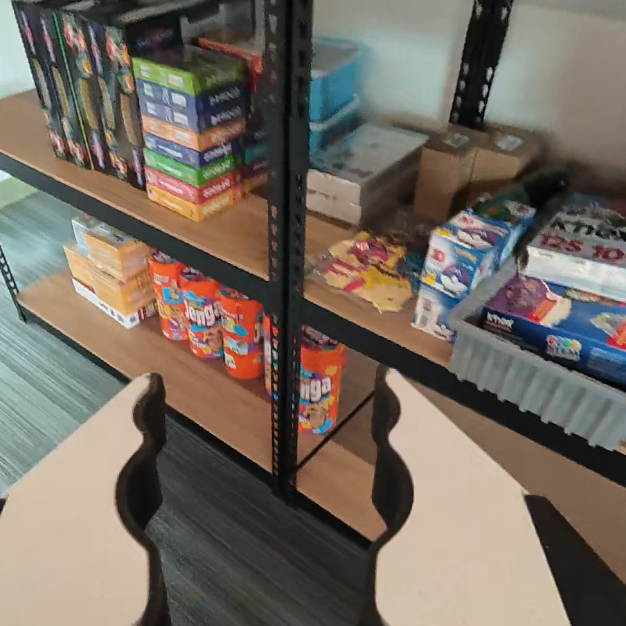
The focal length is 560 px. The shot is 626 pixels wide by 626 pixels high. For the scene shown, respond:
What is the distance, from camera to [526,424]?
0.805m

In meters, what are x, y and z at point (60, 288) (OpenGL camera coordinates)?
(-0.896, 0.067, -1.952)

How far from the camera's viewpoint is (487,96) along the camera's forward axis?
1306 millimetres

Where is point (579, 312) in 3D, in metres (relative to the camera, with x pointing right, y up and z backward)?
(0.367, -0.012, -0.829)

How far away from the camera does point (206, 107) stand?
1096mm

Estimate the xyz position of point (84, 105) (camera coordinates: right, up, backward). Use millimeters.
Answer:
(-492, 417, -1258)

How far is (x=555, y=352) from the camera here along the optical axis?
817 mm

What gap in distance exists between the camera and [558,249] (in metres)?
0.883

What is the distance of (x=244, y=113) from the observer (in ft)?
3.888

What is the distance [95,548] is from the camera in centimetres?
7.5

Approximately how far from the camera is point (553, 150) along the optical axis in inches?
50.33

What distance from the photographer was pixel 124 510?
0.277 ft
